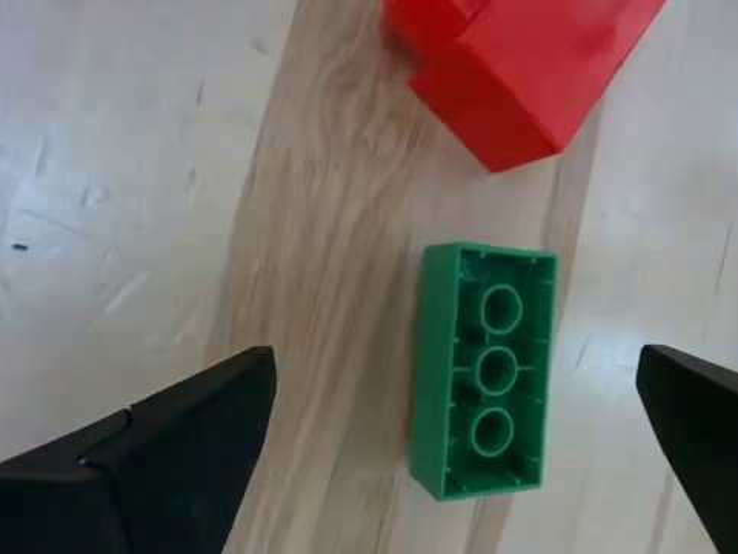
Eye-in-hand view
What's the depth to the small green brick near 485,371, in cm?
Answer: approx. 13.0 cm
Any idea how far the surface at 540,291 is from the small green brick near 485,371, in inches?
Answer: approx. 1.0 in
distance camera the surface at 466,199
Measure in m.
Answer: approx. 0.148 m
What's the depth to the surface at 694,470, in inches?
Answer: approx. 3.3 in
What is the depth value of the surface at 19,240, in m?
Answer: approx. 0.113 m
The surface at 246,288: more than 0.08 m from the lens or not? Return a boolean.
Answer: true
